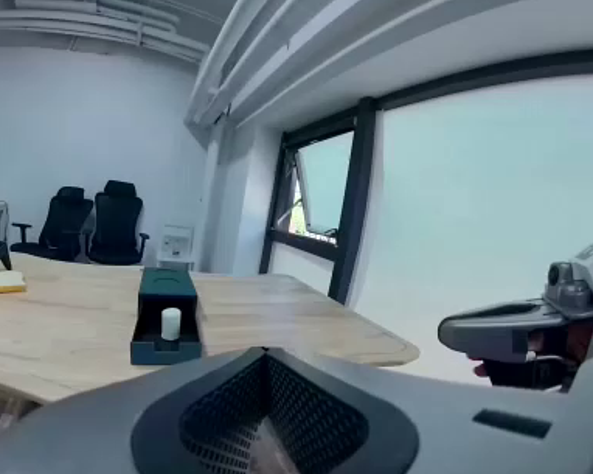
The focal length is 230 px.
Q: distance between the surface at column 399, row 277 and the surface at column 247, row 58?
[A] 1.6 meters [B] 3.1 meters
A

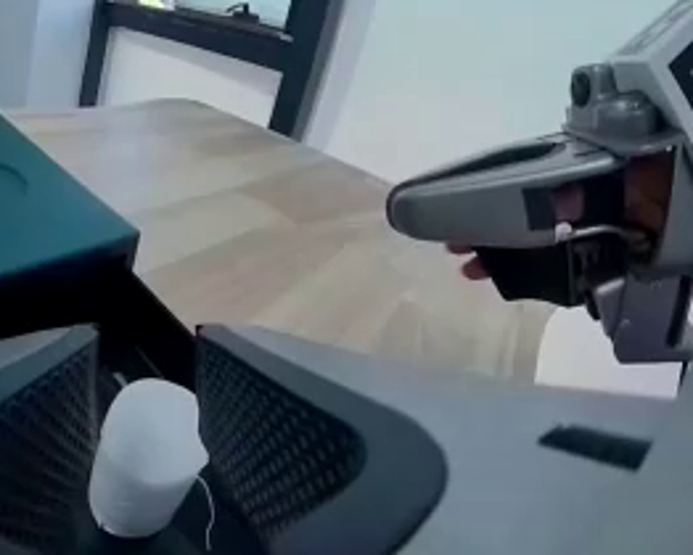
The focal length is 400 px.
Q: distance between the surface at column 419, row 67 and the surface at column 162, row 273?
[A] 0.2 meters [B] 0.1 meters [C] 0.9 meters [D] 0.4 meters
C

